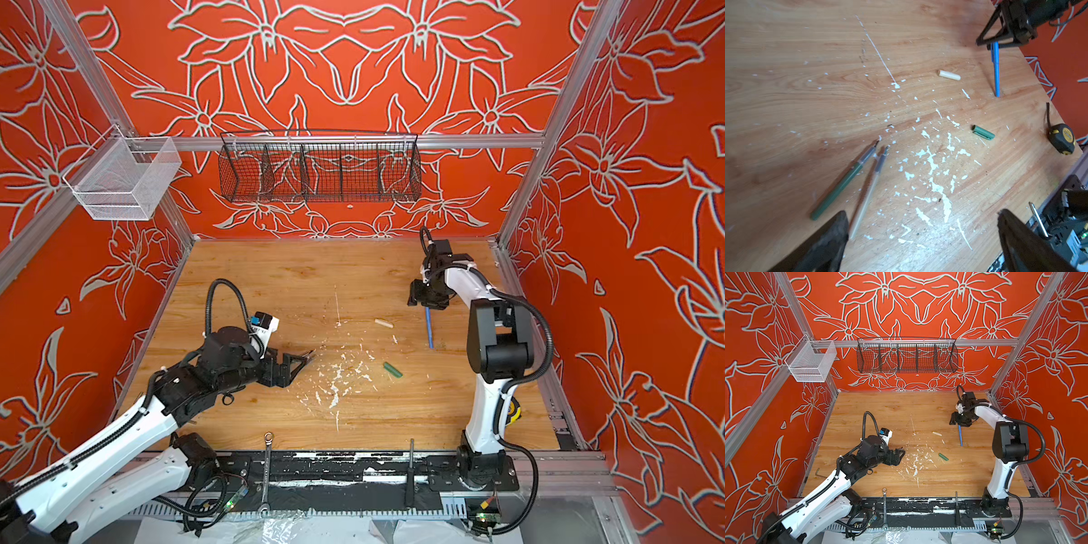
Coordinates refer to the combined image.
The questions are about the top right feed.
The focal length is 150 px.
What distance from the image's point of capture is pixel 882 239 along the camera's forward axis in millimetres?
222

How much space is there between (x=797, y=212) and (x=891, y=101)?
200 millimetres

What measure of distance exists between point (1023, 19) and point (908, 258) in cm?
42.1

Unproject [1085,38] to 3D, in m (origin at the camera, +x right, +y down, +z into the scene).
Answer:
(0.582, -0.299, 0.428)

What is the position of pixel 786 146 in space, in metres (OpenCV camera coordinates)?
(-0.158, 0.012, 0.222)

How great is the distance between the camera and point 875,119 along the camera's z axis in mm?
271

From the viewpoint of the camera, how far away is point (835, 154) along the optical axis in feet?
0.777

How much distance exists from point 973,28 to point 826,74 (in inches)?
18.01

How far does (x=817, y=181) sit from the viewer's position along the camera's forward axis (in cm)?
22.0

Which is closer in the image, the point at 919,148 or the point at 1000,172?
the point at 919,148

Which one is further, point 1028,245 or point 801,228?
point 801,228

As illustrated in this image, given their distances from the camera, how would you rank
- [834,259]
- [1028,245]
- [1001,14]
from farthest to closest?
1. [1001,14]
2. [834,259]
3. [1028,245]

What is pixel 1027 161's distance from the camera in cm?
35.7

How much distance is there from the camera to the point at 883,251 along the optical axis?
21.7 cm

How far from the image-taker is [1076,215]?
320mm

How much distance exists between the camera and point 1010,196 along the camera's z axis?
0.308 meters

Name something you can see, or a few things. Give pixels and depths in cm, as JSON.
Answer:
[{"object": "green pen", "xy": [845, 181], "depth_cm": 22.2}]

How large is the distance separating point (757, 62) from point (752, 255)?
23.3 cm
